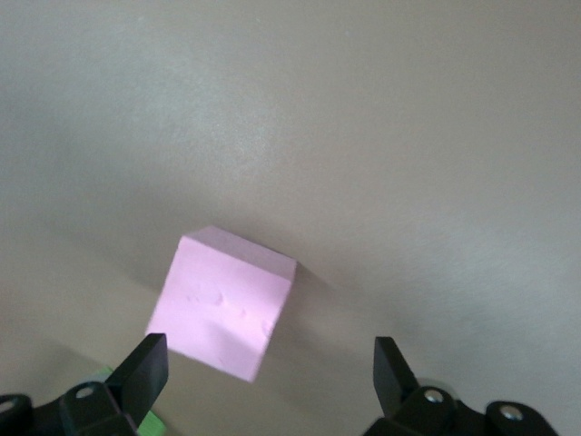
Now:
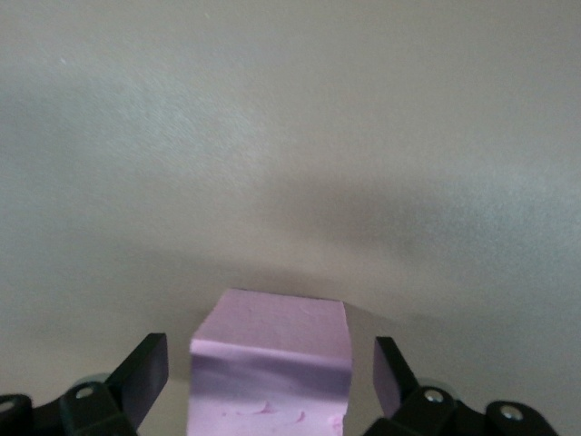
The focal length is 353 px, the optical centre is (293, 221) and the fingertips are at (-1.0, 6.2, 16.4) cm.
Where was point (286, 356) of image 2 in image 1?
[245, 265]
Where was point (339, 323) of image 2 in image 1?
[288, 266]
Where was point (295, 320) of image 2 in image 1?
[257, 254]
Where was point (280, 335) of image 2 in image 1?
[244, 256]
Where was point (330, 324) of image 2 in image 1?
[282, 264]
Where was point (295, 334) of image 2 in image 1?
[255, 259]
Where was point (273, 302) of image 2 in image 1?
[244, 243]
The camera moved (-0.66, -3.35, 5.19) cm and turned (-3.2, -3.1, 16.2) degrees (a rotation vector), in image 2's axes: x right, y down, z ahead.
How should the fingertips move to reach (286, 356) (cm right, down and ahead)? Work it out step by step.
Same point in image 1: (245, 265)
Lens distortion: small
With the camera's turn undone = (245, 265) rotated by (3.2, 3.1, -16.2) degrees = (276, 254)
Disparity in y = 254 - 356 = -102 px
Pixels from centre = 254 - 221 = 33 px
Depth = (focal length * move down - pixels from centre * move ahead) / disparity = (353 * (-3.35) - 33 * 5.19) / (-102) = (-1182.55 - 171.27) / (-102) = -1353.82 / (-102) = 13.3 cm
Right of the camera = (x - centre x) * depth / focal length = (286 - 293) * 13.3 / 353 = -0.3 cm
Down from the camera = (y - centre y) * depth / focal length = (356 - 221) * 13.3 / 353 = 5.1 cm
From the fingertips = (right, down, depth) - fingertips = (-0.3, 5.1, 13.3) - (-1.0, 6.2, 16.4) = (0.7, -1.1, -3.1) cm
Between the fingers? maybe
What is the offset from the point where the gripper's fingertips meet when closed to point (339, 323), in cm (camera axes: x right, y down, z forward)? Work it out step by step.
Same point in image 1: (288, 266)
Lens distortion: small
With the camera's turn undone = (288, 266) rotated by (3.2, 3.1, -16.2) degrees = (317, 243)
Disparity in y = 243 - 323 = -80 px
Pixels from centre = 243 - 221 = 22 px
Depth = (focal length * move down - pixels from centre * move ahead) / disparity = (353 * (-3.35) - 22 * 5.19) / (-80) = (-1182.55 - 114.18) / (-80) = -1296.73 / (-80) = 16.2 cm
Right of the camera = (x - centre x) * depth / focal length = (339 - 293) * 16.2 / 353 = 2.1 cm
Down from the camera = (y - centre y) * depth / focal length = (323 - 221) * 16.2 / 353 = 4.7 cm
From the fingertips = (right, down, depth) - fingertips = (2.1, 4.7, 16.2) - (-1.0, 6.2, 16.4) = (3.1, -1.5, -0.2) cm
Between the fingers? maybe
